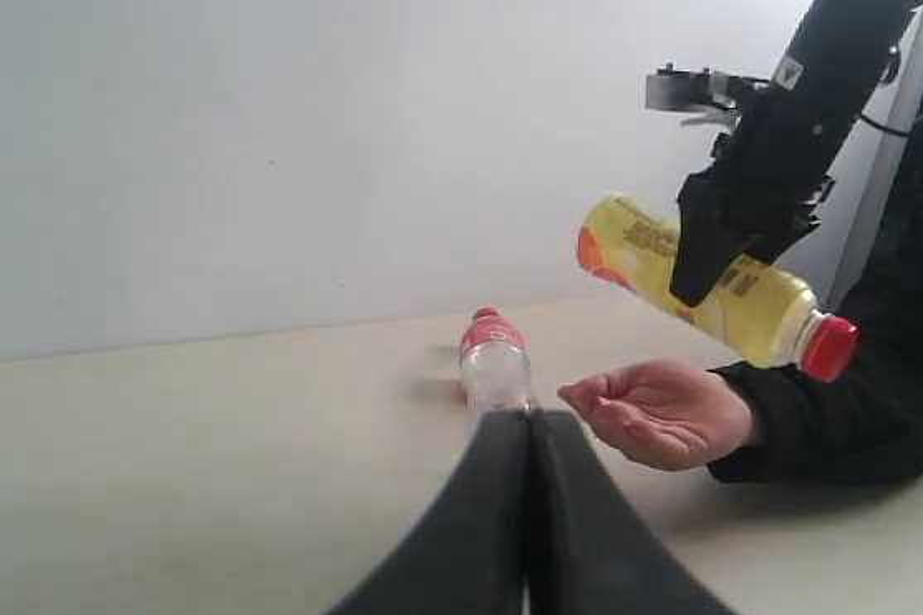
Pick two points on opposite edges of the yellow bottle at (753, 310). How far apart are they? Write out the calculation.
Real span ≈ 17.8 cm
Opposite edges: (584, 226), (849, 358)
Span in pixels = √((849 − 584)² + (358 − 226)²) = 296 px
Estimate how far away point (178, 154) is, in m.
0.698
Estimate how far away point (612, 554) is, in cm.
7.9
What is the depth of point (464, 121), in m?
0.861
